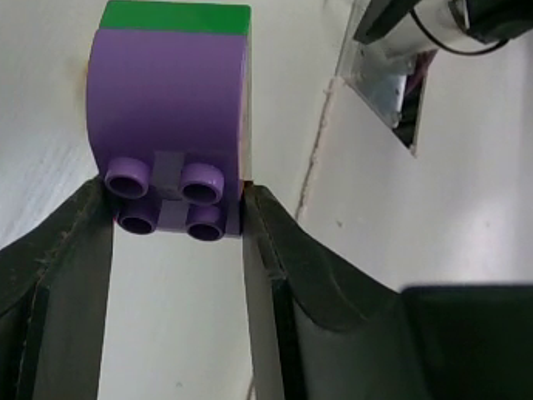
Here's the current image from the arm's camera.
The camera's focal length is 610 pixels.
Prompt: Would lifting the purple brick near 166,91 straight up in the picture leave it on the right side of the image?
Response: No

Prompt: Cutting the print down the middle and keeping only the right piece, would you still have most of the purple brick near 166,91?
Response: No

